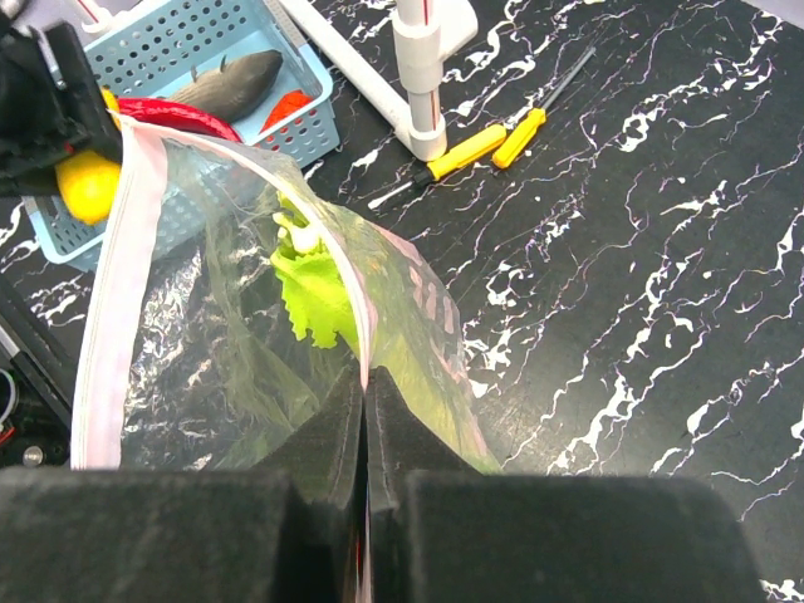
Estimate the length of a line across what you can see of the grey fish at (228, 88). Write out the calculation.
Real span ≈ 10.0 cm
Endpoints: (190, 105), (279, 68)
Span in pixels = sqrt((279 - 190)^2 + (105 - 68)^2) = 96 px
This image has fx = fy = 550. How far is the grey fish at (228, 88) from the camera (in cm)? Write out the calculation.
Distance from the camera = focal length * real span / span in pixels = 550 * 10.0 / 96 = 57.3 cm
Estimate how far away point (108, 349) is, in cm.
18.6
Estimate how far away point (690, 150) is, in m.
0.49
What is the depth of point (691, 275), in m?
0.46
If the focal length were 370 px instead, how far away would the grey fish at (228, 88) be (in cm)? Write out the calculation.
Distance from the camera = focal length * real span / span in pixels = 370 * 10.0 / 96 = 38.5 cm
